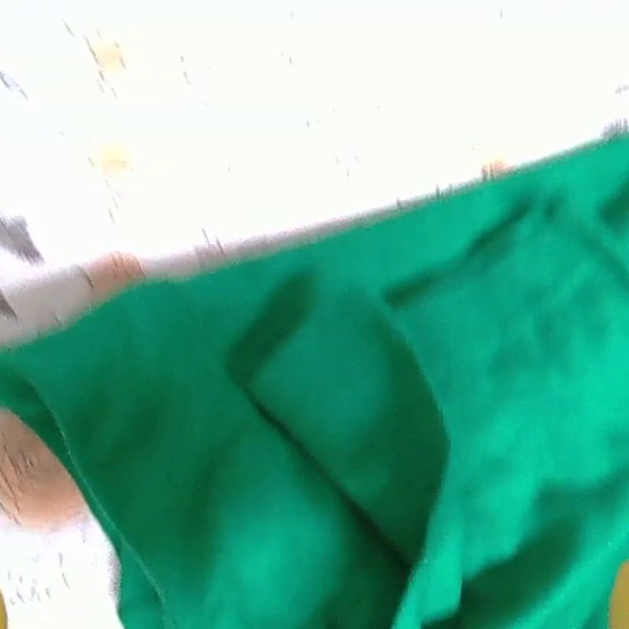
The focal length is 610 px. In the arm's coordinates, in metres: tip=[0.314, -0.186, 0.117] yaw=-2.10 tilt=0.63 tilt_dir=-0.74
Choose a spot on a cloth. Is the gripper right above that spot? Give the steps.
Cloth: pixel (415, 510)
Spot straight below the gripper: (265, 542)
Gap right in the image ≈ 0.042 m
Gap up in the image ≈ 0.007 m
Image right, in the arm's axes = (cos(yaw), sin(yaw)) = (cos(-2.10), sin(-2.10)) = (-0.505, -0.863)
Image up, in the arm's axes = (-sin(yaw), cos(yaw)) = (0.863, -0.505)
Move = gap right × image right + gap up × image up = 0.042 × (-0.505, -0.863) + 0.007 × (0.863, -0.505) = (-0.015, -0.040) m
New position = tip + move = (0.314, -0.186) + (-0.015, -0.040) = (0.299, -0.226) m
Length of the move = √((-0.015)² + (-0.040)²) = 0.043 m
Lined up (within 0.02 m)? 0.043 ≥ 0.02, so no
